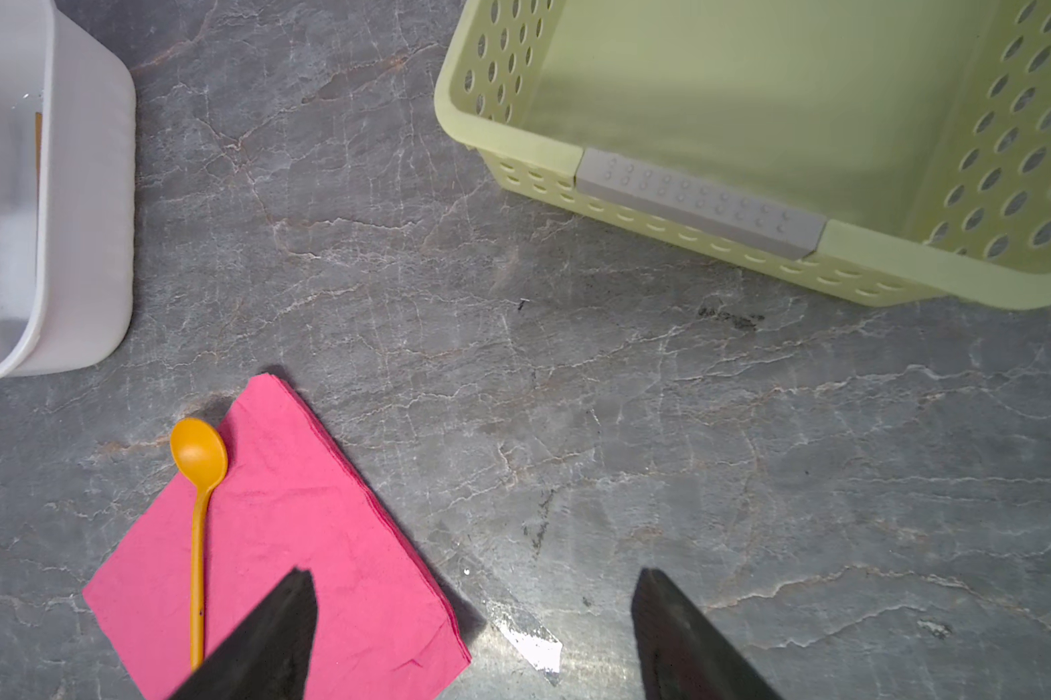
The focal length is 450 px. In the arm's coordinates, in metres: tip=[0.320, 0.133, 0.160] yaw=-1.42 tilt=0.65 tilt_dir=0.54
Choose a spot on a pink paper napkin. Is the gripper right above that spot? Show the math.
Pink paper napkin: pixel (296, 550)
Going straight down, the gripper lands at: (548, 479)
Gap right in the picture ≈ -0.149 m
Gap up in the picture ≈ -0.044 m
Picture right, in the arm's axes = (cos(yaw), sin(yaw)) = (cos(-1.42), sin(-1.42)) = (0.150, -0.989)
Picture up, in the arm's axes = (-sin(yaw), cos(yaw)) = (0.989, 0.150)
Move = gap right · picture right + gap up · picture up = -0.149 · (0.150, -0.989) + (-0.044) · (0.989, 0.150) = (-0.066, 0.141) m
Target = tip + move = (0.320, 0.133) + (-0.066, 0.141) = (0.254, 0.274) m
Length of the move = √((-0.066)² + 0.141²) = 0.156 m
Lined up (within 0.02 m)? 0.156 ≥ 0.02, so no
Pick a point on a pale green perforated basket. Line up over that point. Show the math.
Pale green perforated basket: pixel (798, 92)
Going straight down, the gripper lands at: (548, 479)
Gap right in the picture ≈ 0.126 m
Gap up in the picture ≈ 0.174 m
Picture right, in the arm's axes = (cos(yaw), sin(yaw)) = (cos(-1.42), sin(-1.42)) = (0.150, -0.989)
Picture up, in the arm's axes = (-sin(yaw), cos(yaw)) = (0.989, 0.150)
Move = gap right · picture right + gap up · picture up = 0.126 · (0.150, -0.989) + 0.174 · (0.989, 0.150) = (0.191, -0.099) m
Target = tip + move = (0.320, 0.133) + (0.191, -0.099) = (0.511, 0.034) m
Length of the move = √(0.191² + (-0.099)²) = 0.215 m
Lined up before the move (within 0.02 m)? 0.215 ≥ 0.02, so no
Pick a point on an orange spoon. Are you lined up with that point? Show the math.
Orange spoon: pixel (199, 508)
Going straight down, the gripper lands at: (548, 479)
Gap right in the picture ≈ -0.216 m
Gap up in the picture ≈ -0.024 m
Picture right, in the arm's axes = (cos(yaw), sin(yaw)) = (cos(-1.42), sin(-1.42)) = (0.150, -0.989)
Picture up, in the arm's axes = (-sin(yaw), cos(yaw)) = (0.989, 0.150)
Move = gap right · picture right + gap up · picture up = -0.216 · (0.150, -0.989) + (-0.024) · (0.989, 0.150) = (-0.056, 0.210) m
Target = tip + move = (0.320, 0.133) + (-0.056, 0.210) = (0.264, 0.343) m
Length of the move = √((-0.056)² + 0.210²) = 0.217 m
Lined up (within 0.02 m)? 0.217 ≥ 0.02, so no
